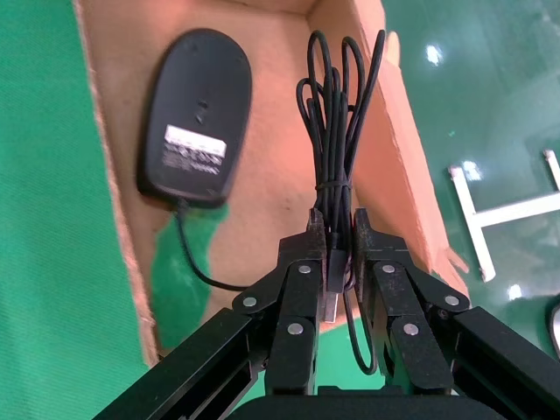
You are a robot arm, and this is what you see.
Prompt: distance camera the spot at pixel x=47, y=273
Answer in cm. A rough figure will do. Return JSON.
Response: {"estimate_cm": 19}

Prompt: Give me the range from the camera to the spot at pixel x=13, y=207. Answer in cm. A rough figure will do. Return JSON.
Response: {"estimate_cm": 19}

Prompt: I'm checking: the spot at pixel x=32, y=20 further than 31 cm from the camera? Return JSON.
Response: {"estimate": false}

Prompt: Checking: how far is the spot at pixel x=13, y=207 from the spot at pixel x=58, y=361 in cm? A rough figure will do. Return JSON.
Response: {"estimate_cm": 8}

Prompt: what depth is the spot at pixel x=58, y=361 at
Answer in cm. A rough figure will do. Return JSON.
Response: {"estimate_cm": 19}

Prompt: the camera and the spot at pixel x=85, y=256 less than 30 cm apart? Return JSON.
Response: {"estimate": true}

